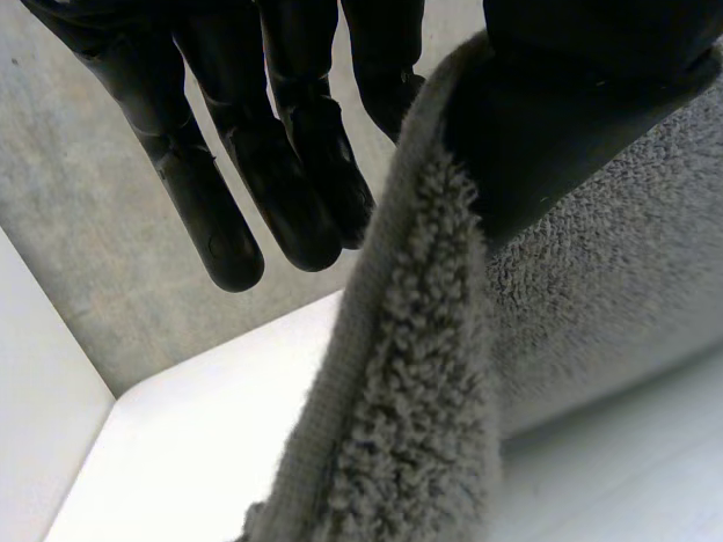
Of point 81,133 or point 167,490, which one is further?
point 81,133

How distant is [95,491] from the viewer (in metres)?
0.492

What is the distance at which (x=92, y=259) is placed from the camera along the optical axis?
670mm

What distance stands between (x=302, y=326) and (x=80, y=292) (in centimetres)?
33.5

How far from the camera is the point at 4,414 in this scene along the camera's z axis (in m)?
0.485

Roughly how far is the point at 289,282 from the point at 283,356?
6.37 inches

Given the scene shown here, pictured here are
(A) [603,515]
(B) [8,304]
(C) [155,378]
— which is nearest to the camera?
(A) [603,515]

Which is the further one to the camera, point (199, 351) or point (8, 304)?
point (199, 351)

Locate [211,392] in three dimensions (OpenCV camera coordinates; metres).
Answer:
(-0.199, 0.161, 0.601)

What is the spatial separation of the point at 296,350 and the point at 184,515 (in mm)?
258

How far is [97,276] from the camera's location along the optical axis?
678 mm

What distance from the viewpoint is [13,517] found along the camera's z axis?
0.436 m

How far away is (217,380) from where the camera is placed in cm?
62.8

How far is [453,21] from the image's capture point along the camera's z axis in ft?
2.347

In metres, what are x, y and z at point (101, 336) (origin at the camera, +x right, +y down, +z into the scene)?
(-0.401, 0.101, 0.698)

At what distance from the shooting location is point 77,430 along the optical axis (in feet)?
1.917

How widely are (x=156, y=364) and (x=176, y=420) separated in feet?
0.640

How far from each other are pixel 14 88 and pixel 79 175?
0.127 metres

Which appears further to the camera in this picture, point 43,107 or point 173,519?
point 43,107

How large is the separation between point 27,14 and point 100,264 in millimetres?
334

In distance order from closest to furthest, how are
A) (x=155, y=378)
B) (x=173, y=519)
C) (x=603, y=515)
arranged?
(x=603, y=515), (x=173, y=519), (x=155, y=378)

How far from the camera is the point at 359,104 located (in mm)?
711

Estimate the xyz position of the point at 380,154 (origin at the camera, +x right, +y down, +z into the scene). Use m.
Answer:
(0.031, -0.188, 0.738)
